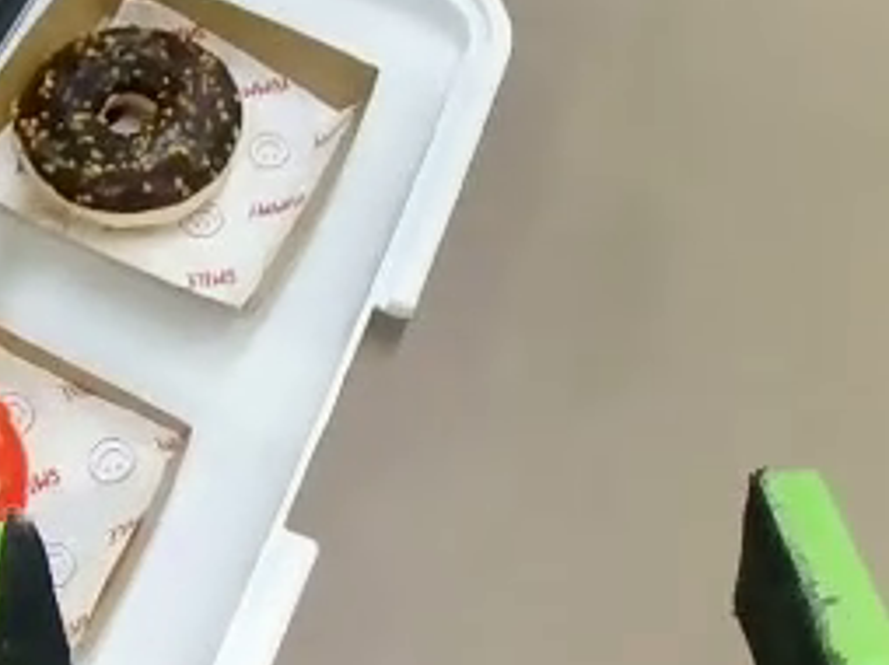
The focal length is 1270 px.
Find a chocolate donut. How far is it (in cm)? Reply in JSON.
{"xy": [127, 120], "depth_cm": 53.5}
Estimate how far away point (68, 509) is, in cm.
45.7
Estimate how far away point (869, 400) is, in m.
0.52
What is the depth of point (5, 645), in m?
0.12
